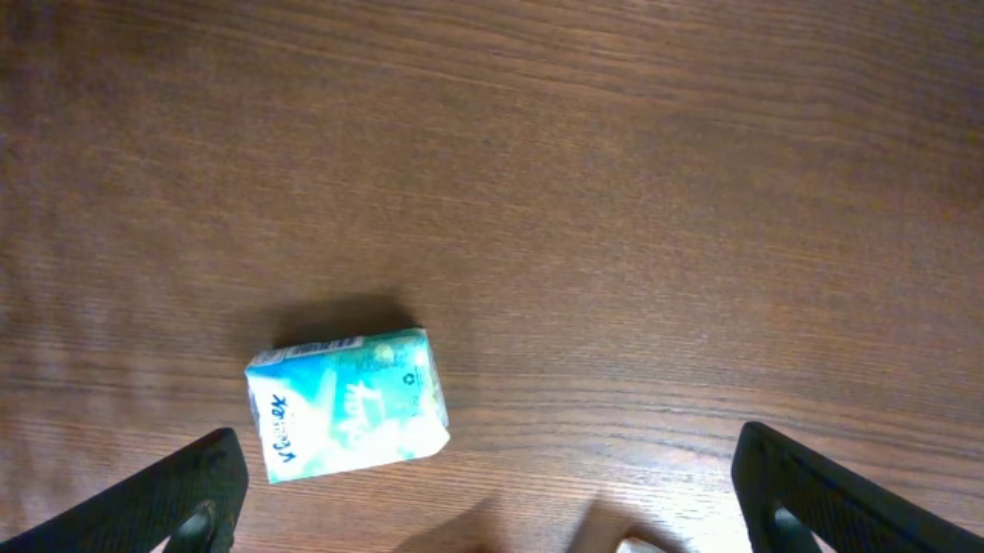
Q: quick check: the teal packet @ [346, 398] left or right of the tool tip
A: Left
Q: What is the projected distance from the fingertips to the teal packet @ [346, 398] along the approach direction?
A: 0.088 m
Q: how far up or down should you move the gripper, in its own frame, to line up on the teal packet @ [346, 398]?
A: 0.060 m down
